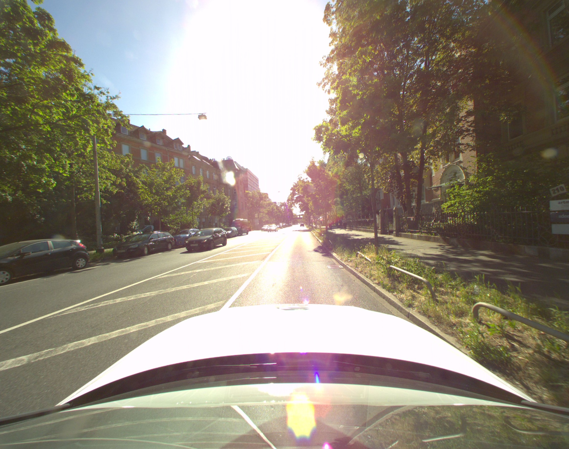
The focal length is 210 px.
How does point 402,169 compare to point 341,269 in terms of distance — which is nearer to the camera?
point 341,269

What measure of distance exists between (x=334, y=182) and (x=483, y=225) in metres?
10.5

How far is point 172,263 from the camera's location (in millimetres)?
9449

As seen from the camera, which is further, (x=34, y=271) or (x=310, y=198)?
(x=310, y=198)

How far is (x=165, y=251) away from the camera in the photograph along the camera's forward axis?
15644 mm

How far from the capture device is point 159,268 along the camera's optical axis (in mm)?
8218

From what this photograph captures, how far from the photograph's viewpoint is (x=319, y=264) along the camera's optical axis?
8.22m

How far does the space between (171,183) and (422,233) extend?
65.1 feet

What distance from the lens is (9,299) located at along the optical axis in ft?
17.2

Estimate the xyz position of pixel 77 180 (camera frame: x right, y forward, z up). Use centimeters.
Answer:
(-1411, 1421, 282)

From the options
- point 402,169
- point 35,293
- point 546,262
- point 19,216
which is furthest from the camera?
point 19,216

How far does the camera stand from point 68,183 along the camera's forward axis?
49.4ft

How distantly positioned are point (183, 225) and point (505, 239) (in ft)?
103

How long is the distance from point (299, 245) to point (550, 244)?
11.0 m

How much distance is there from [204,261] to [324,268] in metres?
5.21

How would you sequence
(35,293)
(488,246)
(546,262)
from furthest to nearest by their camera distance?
(488,246), (35,293), (546,262)

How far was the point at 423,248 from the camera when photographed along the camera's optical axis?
8707 millimetres

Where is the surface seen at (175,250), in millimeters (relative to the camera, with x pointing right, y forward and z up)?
(-8613, 16168, -2018)

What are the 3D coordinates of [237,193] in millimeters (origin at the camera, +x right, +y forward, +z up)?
(-14595, 60883, 8549)

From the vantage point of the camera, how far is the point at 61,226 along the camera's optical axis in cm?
1575

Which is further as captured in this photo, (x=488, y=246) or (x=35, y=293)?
(x=488, y=246)

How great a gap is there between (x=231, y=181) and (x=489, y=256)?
60999 mm

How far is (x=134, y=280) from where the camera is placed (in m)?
6.50
